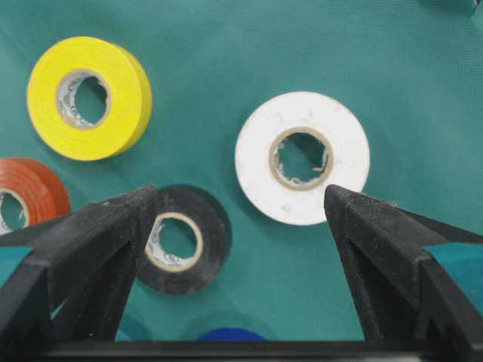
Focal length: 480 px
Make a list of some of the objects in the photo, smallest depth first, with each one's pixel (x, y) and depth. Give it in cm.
- white tape roll: [261, 178], 27.6 cm
- yellow tape roll: [54, 80], 29.5 cm
- black tape roll: [161, 271], 29.6 cm
- blue tape roll: [220, 334], 30.2 cm
- red tape roll: [42, 195], 30.4 cm

